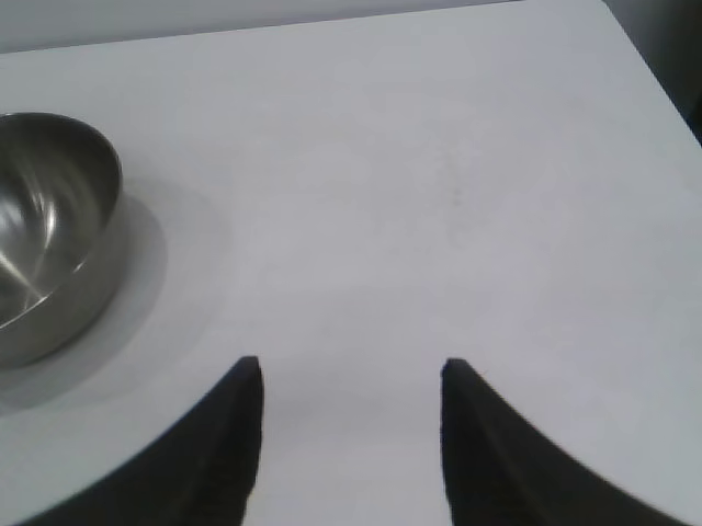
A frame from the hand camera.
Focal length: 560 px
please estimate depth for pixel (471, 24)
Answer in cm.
Its depth is about 59.9cm.
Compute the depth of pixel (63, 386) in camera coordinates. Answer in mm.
It's 367mm away.
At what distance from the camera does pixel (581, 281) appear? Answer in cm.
Estimated at 38.0cm.
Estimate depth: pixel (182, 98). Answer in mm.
Maybe 565mm.
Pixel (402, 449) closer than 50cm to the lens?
yes
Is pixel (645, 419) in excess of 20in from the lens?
no
